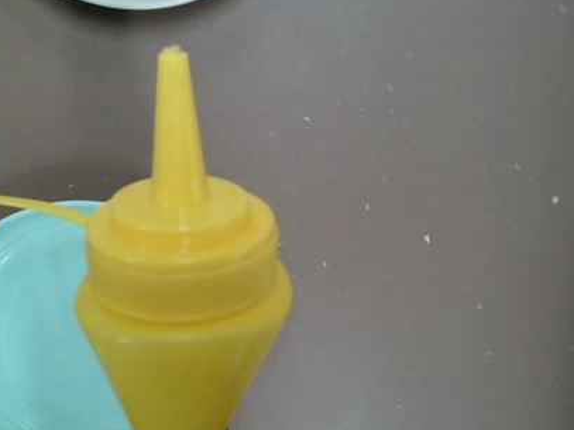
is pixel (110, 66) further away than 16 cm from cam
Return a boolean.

true

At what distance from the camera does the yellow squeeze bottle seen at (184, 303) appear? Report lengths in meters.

0.090

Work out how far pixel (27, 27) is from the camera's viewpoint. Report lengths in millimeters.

311

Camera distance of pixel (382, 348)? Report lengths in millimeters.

381

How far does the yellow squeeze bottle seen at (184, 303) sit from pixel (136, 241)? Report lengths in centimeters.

1.3

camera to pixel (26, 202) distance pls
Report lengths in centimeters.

30.6

